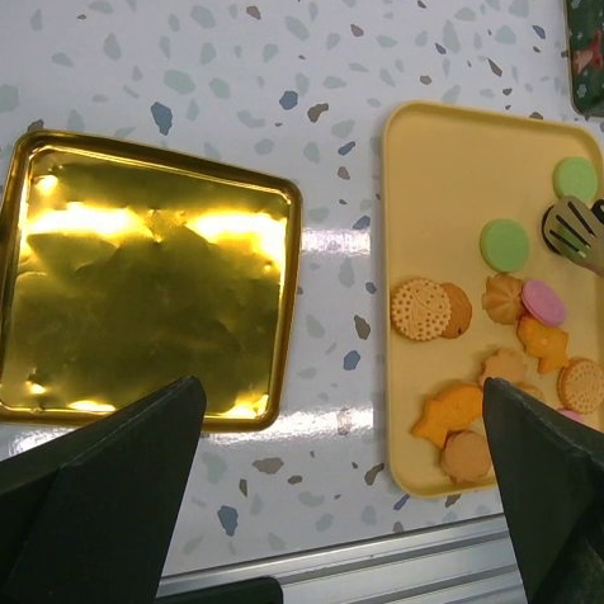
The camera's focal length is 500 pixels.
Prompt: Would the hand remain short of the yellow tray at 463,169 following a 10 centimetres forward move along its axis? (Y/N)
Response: Y

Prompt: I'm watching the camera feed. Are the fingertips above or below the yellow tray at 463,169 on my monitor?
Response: below

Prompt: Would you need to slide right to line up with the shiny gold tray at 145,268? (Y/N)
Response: N

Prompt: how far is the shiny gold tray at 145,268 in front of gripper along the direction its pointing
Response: 15.0 centimetres

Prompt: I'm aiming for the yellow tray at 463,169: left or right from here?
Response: right

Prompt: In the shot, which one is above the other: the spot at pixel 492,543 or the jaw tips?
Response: the jaw tips

